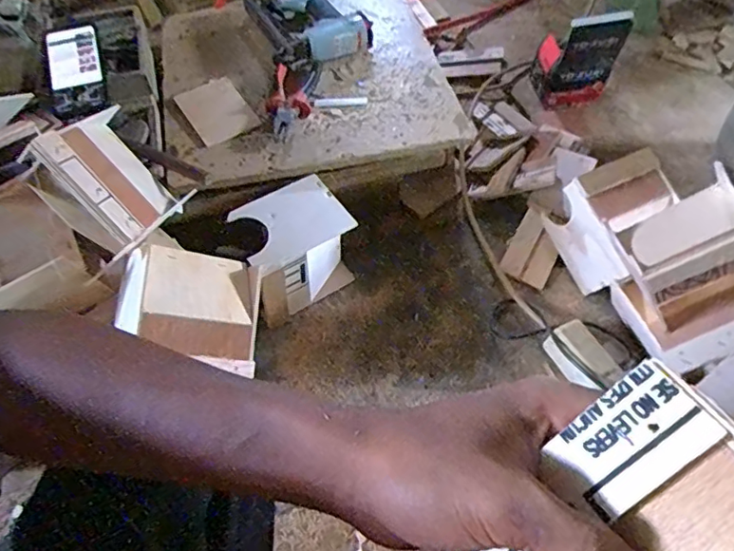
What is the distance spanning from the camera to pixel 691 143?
1.016 m

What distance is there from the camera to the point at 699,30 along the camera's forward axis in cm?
124.6

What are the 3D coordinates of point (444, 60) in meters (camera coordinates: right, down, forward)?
(0.163, -0.453, 1.186)

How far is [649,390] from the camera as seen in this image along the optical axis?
19.7 cm

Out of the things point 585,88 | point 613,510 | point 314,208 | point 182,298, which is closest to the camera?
point 613,510

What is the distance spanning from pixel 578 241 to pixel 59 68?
0.781 metres

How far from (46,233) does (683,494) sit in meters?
0.654

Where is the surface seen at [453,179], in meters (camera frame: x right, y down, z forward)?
(0.146, -0.164, 0.958)

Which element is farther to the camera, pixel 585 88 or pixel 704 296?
pixel 585 88

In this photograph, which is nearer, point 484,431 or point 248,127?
point 484,431

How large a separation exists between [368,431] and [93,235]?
59.6cm

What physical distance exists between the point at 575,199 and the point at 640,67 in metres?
0.546

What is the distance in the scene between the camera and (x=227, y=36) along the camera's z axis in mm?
985

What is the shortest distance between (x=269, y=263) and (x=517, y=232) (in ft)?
1.347

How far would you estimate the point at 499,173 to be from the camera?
940 mm

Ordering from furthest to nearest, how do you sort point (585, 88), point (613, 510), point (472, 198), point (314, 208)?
point (585, 88)
point (472, 198)
point (314, 208)
point (613, 510)

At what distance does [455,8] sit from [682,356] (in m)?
0.971

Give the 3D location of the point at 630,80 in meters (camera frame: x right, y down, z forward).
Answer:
(0.515, -0.384, 1.121)

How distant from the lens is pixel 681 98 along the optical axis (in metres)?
1.082

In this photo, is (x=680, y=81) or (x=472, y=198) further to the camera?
(x=680, y=81)

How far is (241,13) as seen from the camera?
1.004 meters

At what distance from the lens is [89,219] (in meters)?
0.679

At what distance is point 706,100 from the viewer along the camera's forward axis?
1.076 meters
